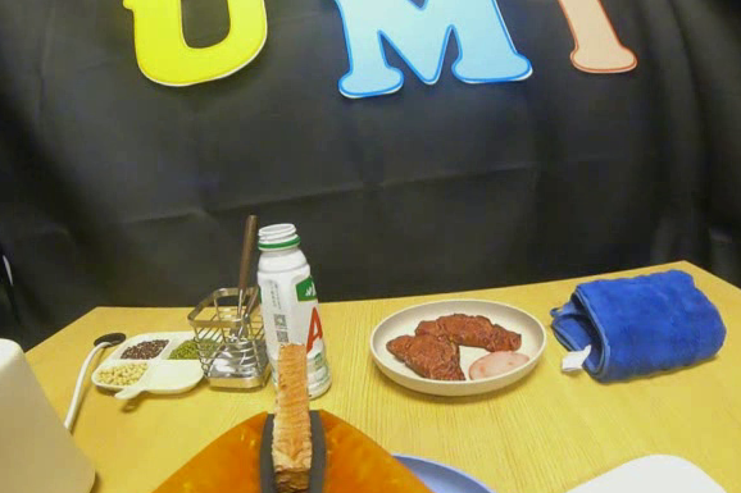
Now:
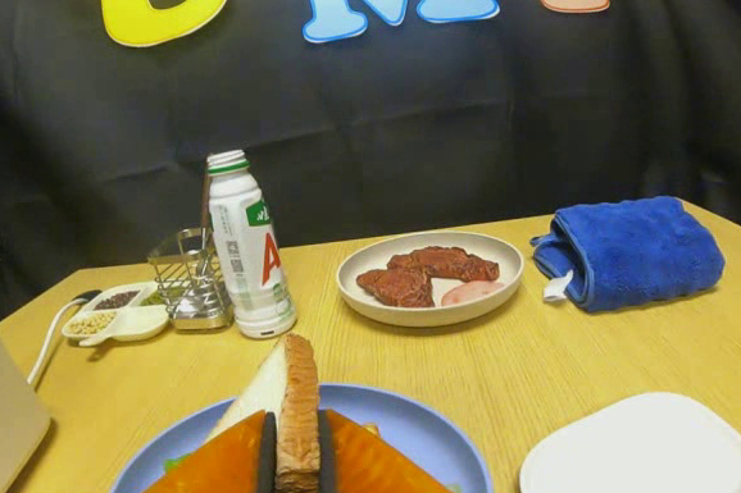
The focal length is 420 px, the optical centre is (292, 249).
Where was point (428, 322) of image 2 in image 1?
[458, 392]
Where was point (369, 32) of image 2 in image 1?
[405, 90]
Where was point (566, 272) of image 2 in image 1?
[584, 346]
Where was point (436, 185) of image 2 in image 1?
[460, 245]
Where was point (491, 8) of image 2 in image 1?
[524, 69]
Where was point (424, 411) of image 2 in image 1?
[457, 474]
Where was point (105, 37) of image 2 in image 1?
[137, 72]
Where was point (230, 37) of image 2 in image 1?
[264, 84]
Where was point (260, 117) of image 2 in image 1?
[291, 169]
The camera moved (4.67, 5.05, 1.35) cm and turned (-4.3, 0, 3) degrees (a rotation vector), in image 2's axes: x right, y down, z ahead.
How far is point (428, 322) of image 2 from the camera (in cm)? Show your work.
Match in image 1: (458, 392)
Lens distortion: too large to triangulate
Depth ≈ 36.5 cm
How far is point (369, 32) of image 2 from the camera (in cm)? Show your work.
Match in image 1: (405, 90)
Lens distortion: too large to triangulate
Depth ≈ 62.8 cm
